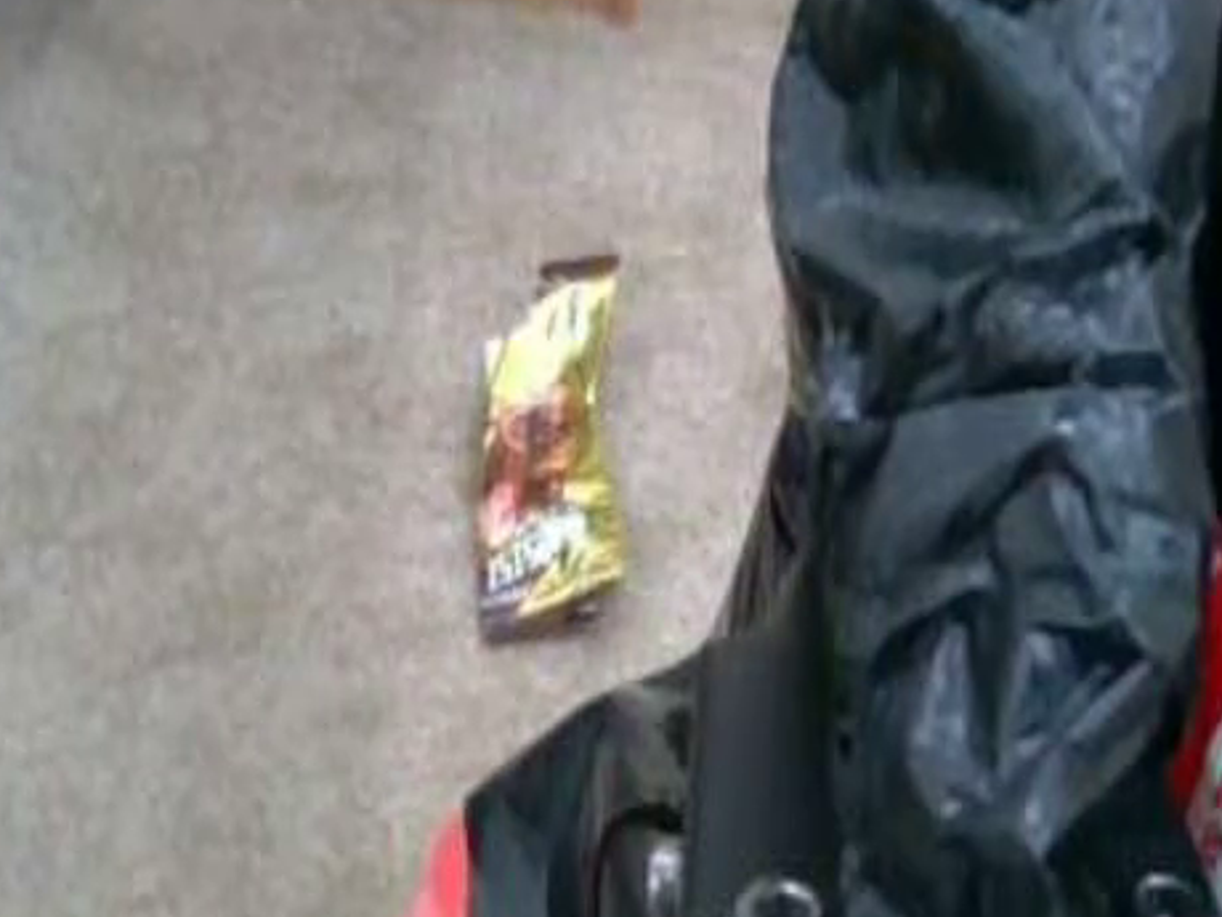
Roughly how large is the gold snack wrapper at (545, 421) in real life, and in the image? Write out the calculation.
Real span: about 17.8 cm
Edges: (541, 282), (552, 624)
Span in pixels = sqrt((552 - 541)^2 + (624 - 282)^2) = 342 px
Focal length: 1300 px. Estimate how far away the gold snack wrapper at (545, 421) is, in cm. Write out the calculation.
Distance = focal length * real span / span in pixels = 1300 * 17.8 / 342 = 67.7 cm
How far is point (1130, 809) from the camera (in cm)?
9.9
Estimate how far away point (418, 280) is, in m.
0.768
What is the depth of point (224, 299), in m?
0.729
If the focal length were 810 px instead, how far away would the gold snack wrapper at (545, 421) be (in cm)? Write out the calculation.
Distance = focal length * real span / span in pixels = 810 * 17.8 / 342 = 42.2 cm
